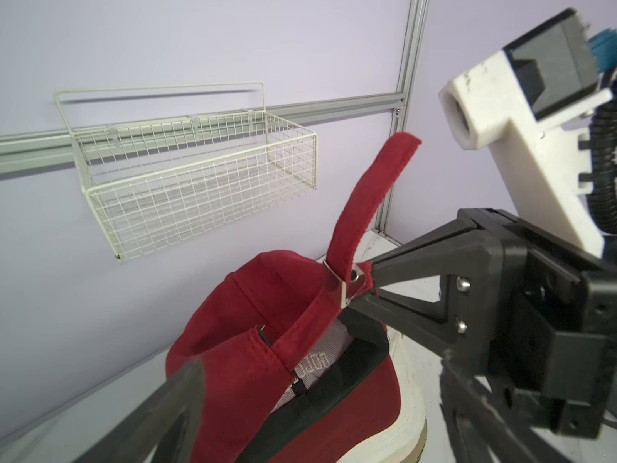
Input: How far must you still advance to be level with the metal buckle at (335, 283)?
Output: 1.4 inches
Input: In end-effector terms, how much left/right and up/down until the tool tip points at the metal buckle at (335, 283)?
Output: right 0.2 inches, then up 0.5 inches
